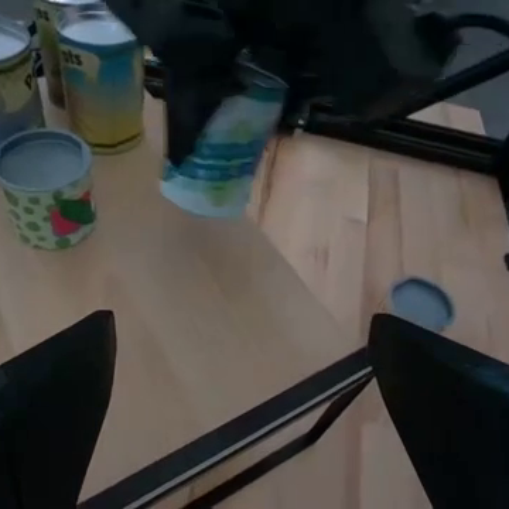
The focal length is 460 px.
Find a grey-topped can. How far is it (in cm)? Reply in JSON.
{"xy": [43, 157], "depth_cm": 30.8}
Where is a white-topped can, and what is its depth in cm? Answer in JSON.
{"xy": [102, 68], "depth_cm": 33.4}
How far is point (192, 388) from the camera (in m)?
0.265
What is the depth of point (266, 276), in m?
0.327
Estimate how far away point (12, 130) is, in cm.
33.4
